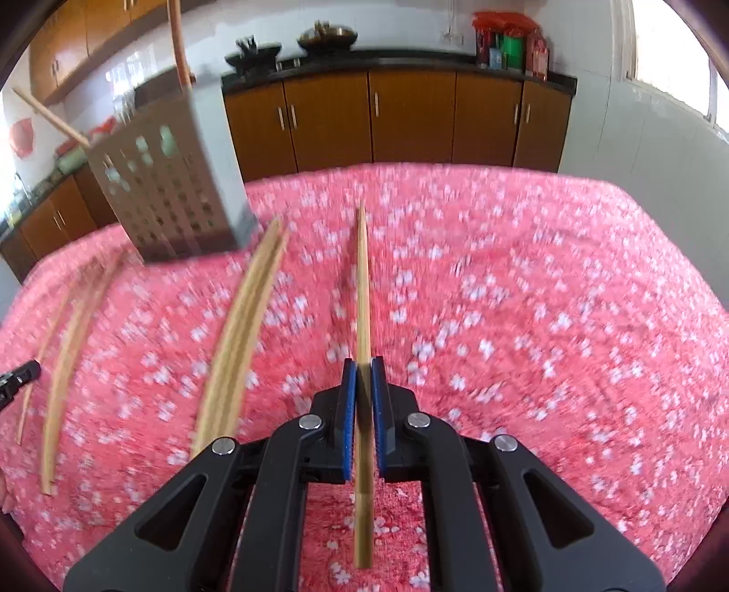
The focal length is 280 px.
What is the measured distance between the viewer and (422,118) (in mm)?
1147

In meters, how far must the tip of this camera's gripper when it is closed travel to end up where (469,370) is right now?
0.056

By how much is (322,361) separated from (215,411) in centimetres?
6.7

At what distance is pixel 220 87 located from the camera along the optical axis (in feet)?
0.502

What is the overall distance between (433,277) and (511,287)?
57mm

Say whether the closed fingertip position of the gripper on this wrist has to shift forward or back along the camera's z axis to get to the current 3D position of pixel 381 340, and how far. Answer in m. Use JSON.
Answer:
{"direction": "forward", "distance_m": 0.028}

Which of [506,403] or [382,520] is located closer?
[382,520]

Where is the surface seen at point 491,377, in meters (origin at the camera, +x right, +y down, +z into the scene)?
(0.068, 0.043, 0.135)

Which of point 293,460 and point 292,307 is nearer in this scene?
point 293,460

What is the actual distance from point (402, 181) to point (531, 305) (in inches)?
7.88

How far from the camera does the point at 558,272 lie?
0.625ft

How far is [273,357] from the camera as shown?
153mm

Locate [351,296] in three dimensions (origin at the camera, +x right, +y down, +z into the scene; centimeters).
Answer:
(-0.8, 0.0, 18.2)

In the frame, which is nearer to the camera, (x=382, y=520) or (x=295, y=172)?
(x=382, y=520)

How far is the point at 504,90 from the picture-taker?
1.006 m

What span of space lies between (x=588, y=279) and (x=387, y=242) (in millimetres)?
178

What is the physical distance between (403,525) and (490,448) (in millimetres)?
64

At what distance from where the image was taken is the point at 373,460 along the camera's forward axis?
0.337ft

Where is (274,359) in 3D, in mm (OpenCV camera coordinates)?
(-51, 36, 152)

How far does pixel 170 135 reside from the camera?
0.455 feet

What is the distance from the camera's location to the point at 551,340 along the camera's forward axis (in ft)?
0.479

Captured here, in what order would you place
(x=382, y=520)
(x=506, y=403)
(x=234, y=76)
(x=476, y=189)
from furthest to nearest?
(x=234, y=76) → (x=476, y=189) → (x=506, y=403) → (x=382, y=520)

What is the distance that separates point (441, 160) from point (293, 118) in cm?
78.3

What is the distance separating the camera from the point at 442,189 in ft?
0.930

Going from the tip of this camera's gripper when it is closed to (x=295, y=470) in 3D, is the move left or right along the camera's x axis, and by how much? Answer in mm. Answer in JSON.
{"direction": "left", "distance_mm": 18}

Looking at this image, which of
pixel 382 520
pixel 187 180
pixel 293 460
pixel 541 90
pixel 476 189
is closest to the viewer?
pixel 293 460

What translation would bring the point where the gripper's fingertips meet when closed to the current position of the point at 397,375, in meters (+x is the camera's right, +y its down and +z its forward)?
(0.017, 0.005, 0.012)
